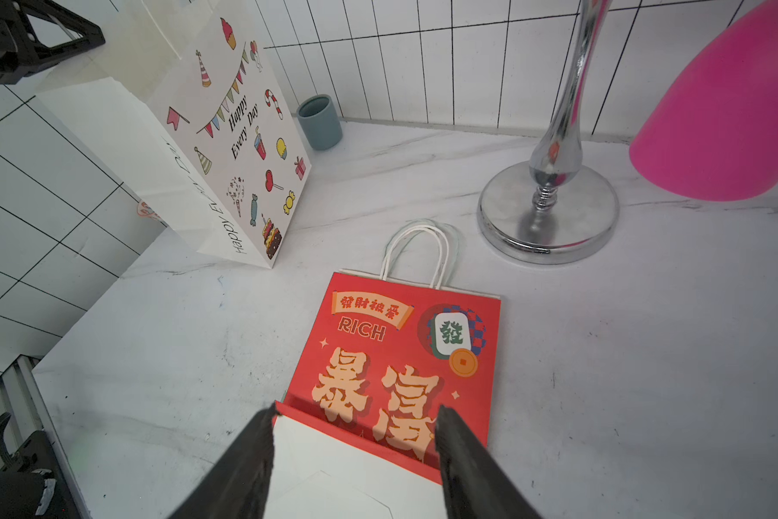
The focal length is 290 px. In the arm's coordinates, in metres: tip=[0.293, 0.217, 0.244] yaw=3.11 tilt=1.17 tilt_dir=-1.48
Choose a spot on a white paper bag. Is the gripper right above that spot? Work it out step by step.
White paper bag: pixel (171, 101)
Going straight down, the gripper lands at: (423, 482)
Offset right in the picture ~ -0.172 m
Offset up in the picture ~ 0.259 m
Picture right, in the arm's axes = (cos(yaw), sin(yaw)) = (cos(3.11), sin(3.11)) = (-1.000, 0.032)
Picture up, in the arm's axes = (-sin(yaw), cos(yaw)) = (-0.032, -1.000)
Move = offset right * picture right + offset up * picture up = -0.172 * (-1.000, 0.032) + 0.259 * (-0.032, -1.000) = (0.164, -0.265) m
Target = tip + move = (0.293, 0.217) + (0.164, -0.265) = (0.457, -0.048) m
Distance to move = sqrt(0.164**2 + (-0.265)**2) = 0.312 m
Lined up (within 0.02 m)? 0.312 >= 0.02, so no
